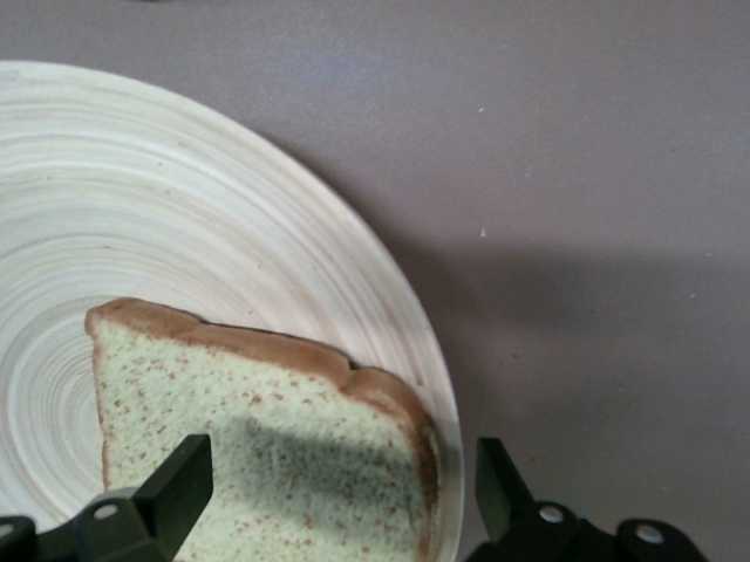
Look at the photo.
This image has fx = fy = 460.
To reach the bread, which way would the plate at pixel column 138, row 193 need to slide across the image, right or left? right
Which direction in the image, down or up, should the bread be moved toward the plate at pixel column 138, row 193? up
